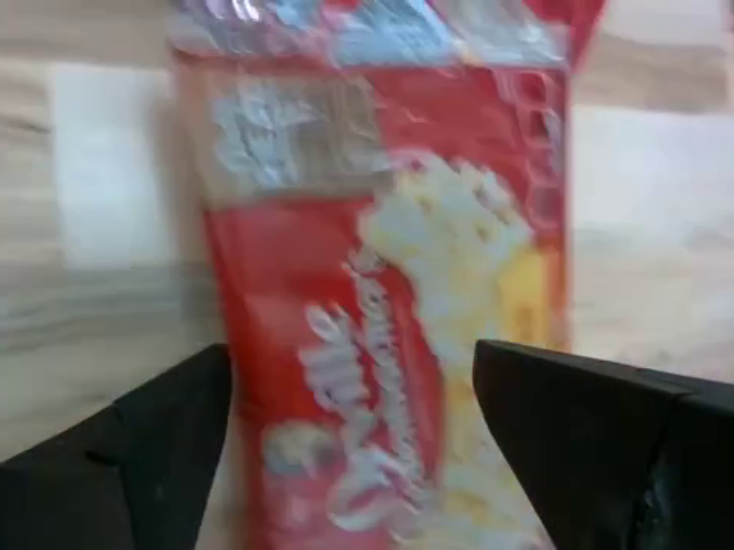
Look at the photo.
If I'm the end effector, what's the offset to the popcorn bag located at x=373, y=109 from my fingertips? No need to be exact.

0 in to the right, 2 in up, 1 in forward

